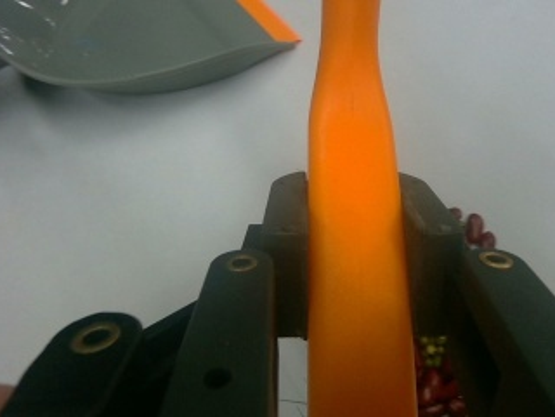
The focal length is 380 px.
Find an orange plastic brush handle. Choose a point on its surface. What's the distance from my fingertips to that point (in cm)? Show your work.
Where the fingertips would meet: at (348, 230), depth ≈ 11.2 cm
Orange plastic brush handle: at (361, 344), depth ≈ 7.2 cm
Ahead = object depth − fingertip depth = 7.2 − 11.2 = -4.0 cm
Right of the fingertips ≈ -0.1 cm
Down from the fingertips ≈ 1.9 cm
Distance = √(ahead² + right² + down²) = √((-4.0)² + (-0.1)² + 1.9²) = 4.4 cm
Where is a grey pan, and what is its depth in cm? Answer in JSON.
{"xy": [111, 46], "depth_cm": 24.8}
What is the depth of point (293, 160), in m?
0.205
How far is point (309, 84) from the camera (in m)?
0.225
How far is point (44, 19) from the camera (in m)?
0.245
